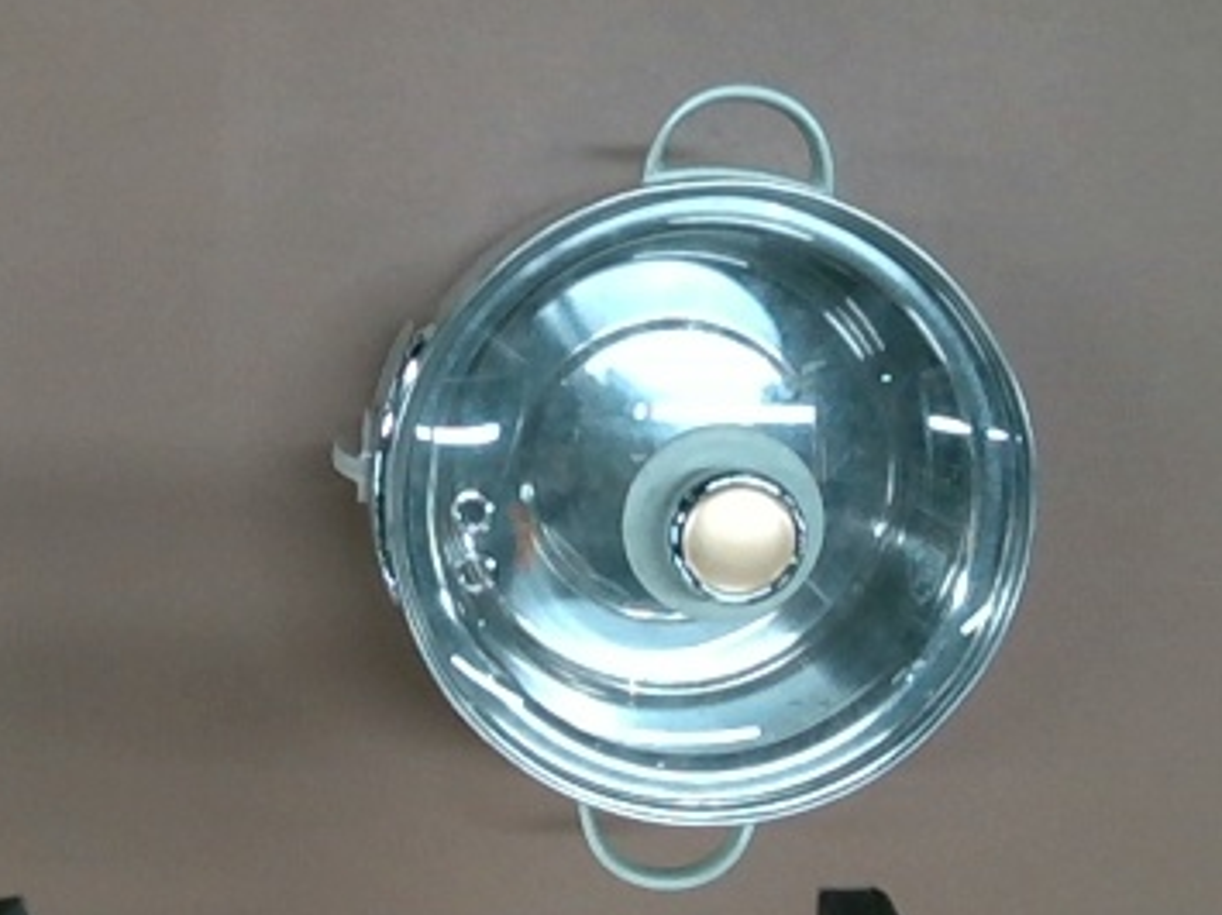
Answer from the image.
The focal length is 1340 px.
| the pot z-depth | 17.7 inches |
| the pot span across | 9.8 inches |
